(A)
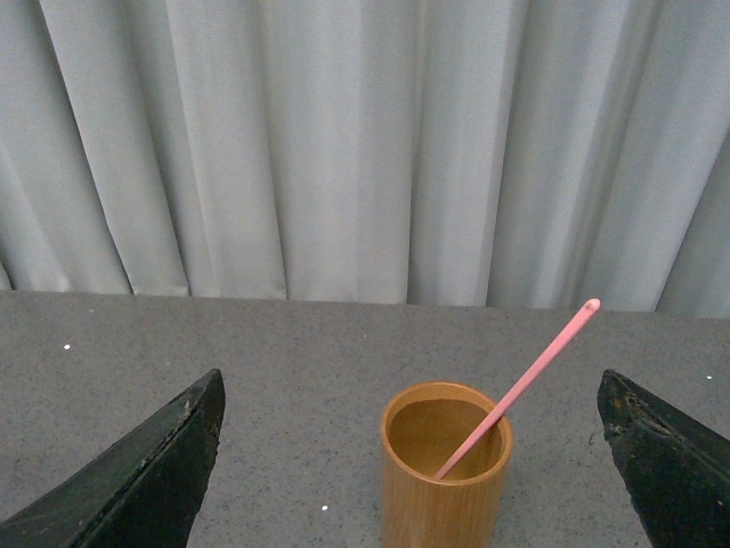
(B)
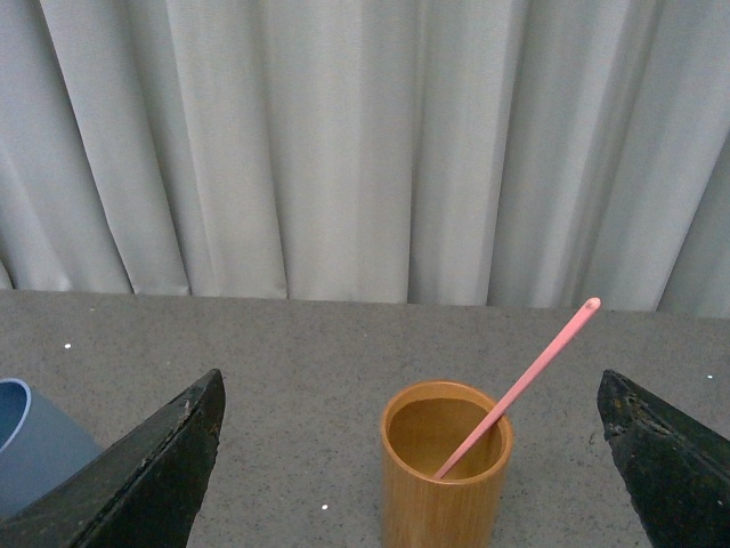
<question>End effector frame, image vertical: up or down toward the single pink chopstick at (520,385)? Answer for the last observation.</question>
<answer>Go down.</answer>
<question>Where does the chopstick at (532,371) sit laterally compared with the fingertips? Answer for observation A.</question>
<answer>That's 9.2cm to the right.</answer>
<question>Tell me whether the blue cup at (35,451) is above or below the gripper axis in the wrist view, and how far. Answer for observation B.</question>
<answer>The blue cup at (35,451) is 17.4cm down.</answer>
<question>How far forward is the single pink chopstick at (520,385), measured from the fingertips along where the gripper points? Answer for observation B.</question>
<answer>Roughly 13.3cm ahead of the tips.</answer>
